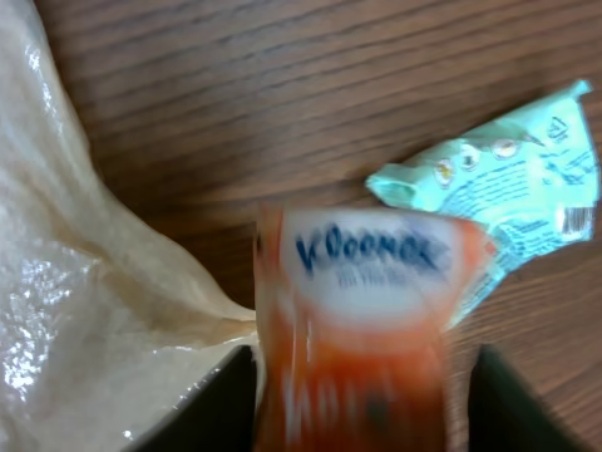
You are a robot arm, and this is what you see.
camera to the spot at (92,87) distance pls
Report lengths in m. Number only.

0.159

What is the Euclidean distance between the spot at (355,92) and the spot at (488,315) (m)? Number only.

0.141

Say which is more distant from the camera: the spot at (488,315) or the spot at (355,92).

spot at (488,315)

